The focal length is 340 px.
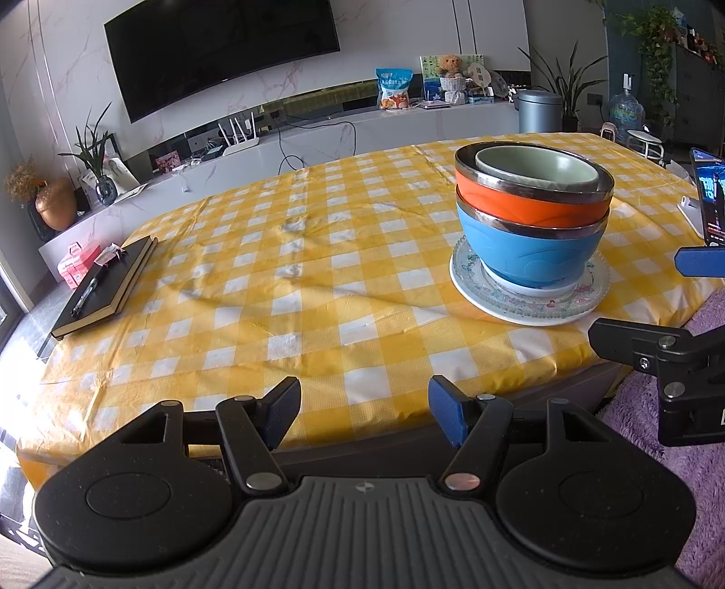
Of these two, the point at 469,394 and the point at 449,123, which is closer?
the point at 469,394

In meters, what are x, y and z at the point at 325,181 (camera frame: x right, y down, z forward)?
(-0.067, -0.212, 0.562)

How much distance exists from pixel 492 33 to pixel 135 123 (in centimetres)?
213.3

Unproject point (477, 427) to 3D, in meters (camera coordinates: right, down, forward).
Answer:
(0.030, 0.033, 0.082)

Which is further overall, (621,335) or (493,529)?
(621,335)

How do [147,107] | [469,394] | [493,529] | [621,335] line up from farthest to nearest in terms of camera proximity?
1. [147,107]
2. [469,394]
3. [621,335]
4. [493,529]

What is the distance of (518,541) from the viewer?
0.042 metres

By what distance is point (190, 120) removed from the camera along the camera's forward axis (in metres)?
1.504

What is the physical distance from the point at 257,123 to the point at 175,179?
528 millimetres

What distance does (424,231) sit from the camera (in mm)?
375

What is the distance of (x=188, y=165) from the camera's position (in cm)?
153.4

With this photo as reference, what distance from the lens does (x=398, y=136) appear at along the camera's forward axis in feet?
5.073

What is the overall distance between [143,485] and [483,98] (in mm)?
2024

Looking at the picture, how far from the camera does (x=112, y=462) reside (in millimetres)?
54

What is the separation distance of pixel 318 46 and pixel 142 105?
98.6 cm

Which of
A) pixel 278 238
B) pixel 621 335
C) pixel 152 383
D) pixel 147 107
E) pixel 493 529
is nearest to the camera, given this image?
pixel 493 529

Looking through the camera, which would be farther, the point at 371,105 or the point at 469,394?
the point at 371,105

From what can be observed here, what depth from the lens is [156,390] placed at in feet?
0.839

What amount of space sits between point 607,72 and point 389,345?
8.963ft

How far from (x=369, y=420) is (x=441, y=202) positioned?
0.318 m

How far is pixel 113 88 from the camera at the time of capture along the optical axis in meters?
1.213

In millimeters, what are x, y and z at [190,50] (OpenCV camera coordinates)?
(-880, -1280, 1182)

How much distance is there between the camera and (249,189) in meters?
0.623
